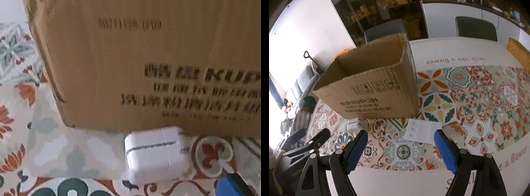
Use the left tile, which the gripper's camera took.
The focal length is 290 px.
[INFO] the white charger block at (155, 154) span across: 4 centimetres
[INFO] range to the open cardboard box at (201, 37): 15 centimetres
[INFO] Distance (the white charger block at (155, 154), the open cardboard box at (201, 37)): 9 centimetres
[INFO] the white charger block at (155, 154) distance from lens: 19 centimetres
